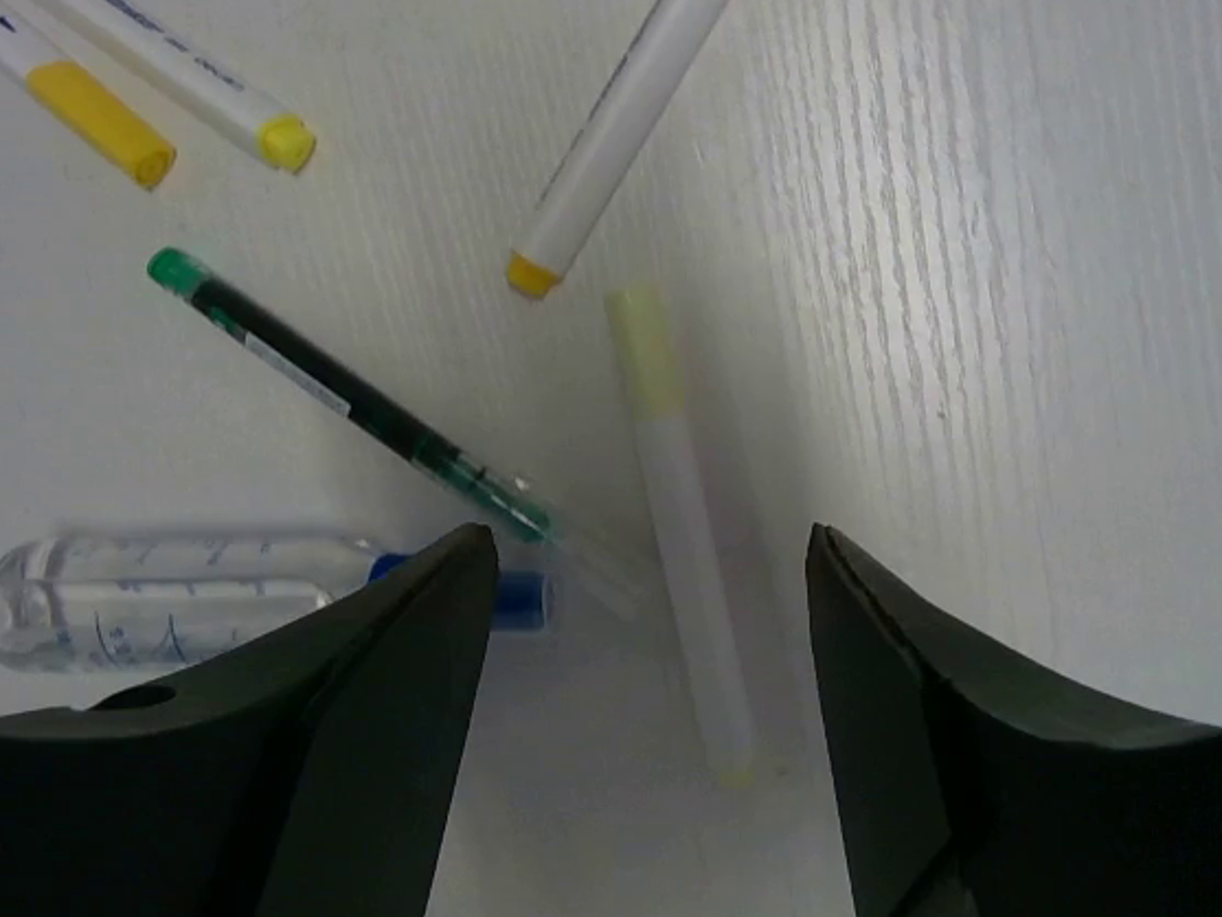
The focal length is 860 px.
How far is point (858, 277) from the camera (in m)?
0.194
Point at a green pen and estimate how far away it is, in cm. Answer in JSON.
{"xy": [345, 398], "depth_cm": 20.1}
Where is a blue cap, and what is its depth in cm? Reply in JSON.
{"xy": [523, 602], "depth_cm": 19.5}
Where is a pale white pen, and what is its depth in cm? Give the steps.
Pixel: (681, 516)
Edge pixels: (632, 291), (735, 775)
Size in the image = sqrt((735 - 632)^2 + (775 - 291)^2) = 495 px
Physical size ≈ 12.2 cm
Distance = focal length * physical size / size in the image = 860 * 12.2 / 495 = 21.2 cm
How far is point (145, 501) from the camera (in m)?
0.217
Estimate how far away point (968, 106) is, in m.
0.186
